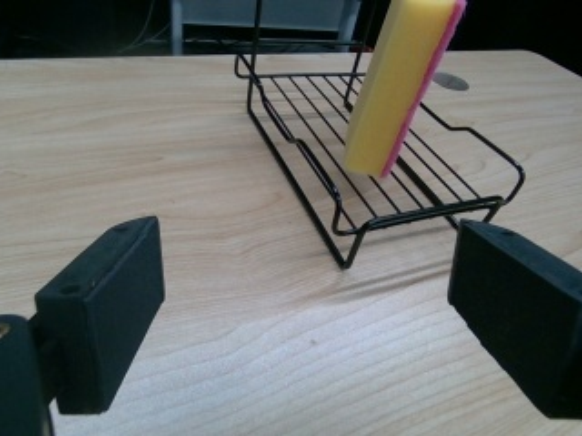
Relative to the camera, the surface at 208,88 sits at a depth of thirty-nine centimetres.
From the viewpoint of this photo, the surface at 195,358 is nineteen centimetres away.
The surface at 102,17 sits deeper in the scene than the surface at 20,247, by one hundred nine centimetres.
The straight-line distance between the surface at 208,88 and the surface at 102,17 is one hundred twenty-two centimetres.
In camera coordinates, the surface at 200,331 has a depth of twenty centimetres.
The distance separating the surface at 351,371 and the surface at 195,358 is roughly eight centimetres.
